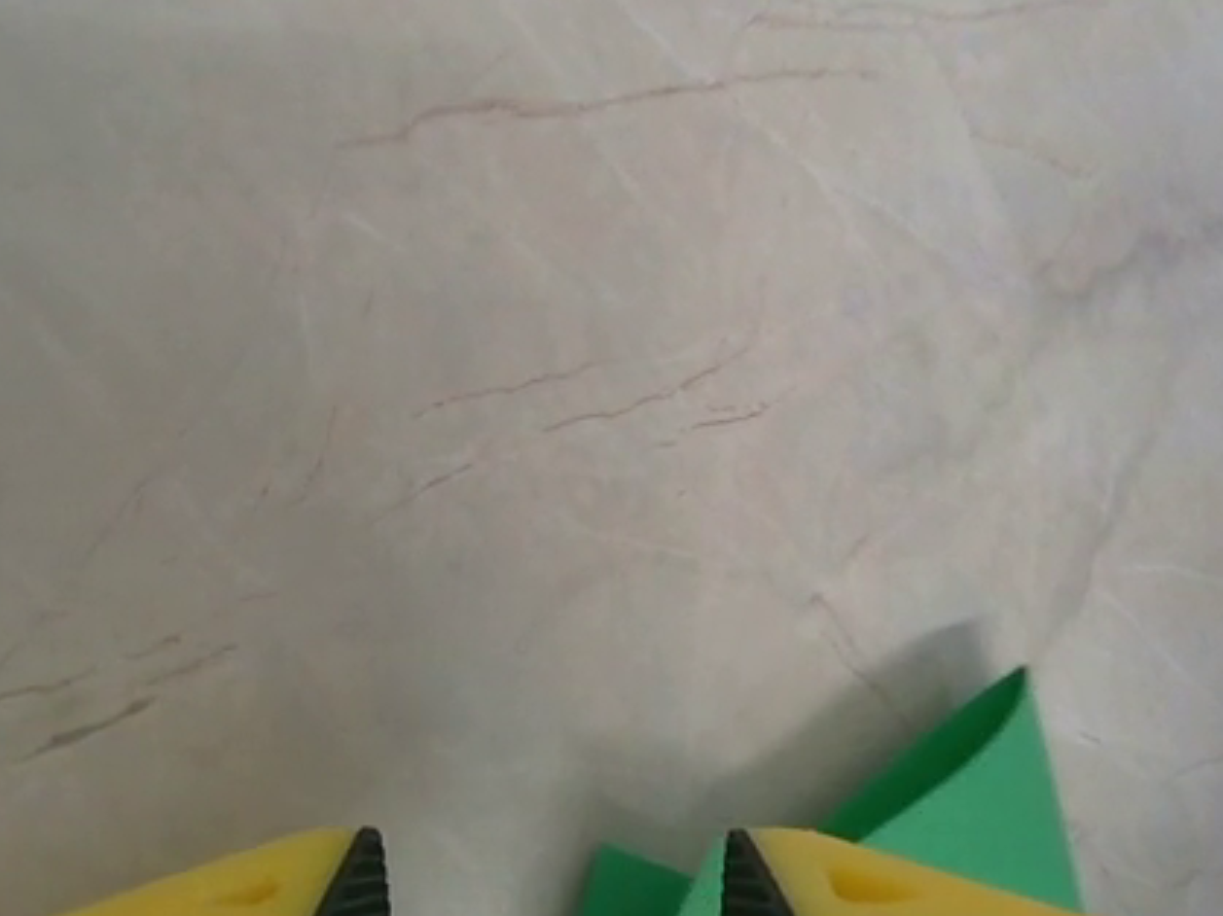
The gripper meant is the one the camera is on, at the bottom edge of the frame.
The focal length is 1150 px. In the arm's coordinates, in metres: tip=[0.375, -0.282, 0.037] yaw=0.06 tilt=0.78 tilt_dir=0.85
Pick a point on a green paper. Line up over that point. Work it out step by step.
Green paper: pixel (964, 803)
Where the gripper would land: (444, 843)
Error right in the image: about 0.067 m
Error up in the image: about -0.004 m
Image right, in the arm's axes = (cos(yaw), sin(yaw)) = (cos(0.06), sin(0.06)) = (0.998, 0.060)
Image up, in the arm's axes = (-sin(yaw), cos(yaw)) = (-0.060, 0.998)
Move = error right * image right + error up * image up = 0.067 * (0.998, 0.060) + (-0.004) * (-0.060, 0.998) = (0.067, 0.000) m
Target = tip + move = (0.375, -0.282) + (0.067, 0.000) = (0.442, -0.282) m
Distance to move = sqrt(0.067^2 + 0.000^2) = 0.067 m
Lined up to begin with (within 0.02 m)? 0.067 >= 0.02, so no
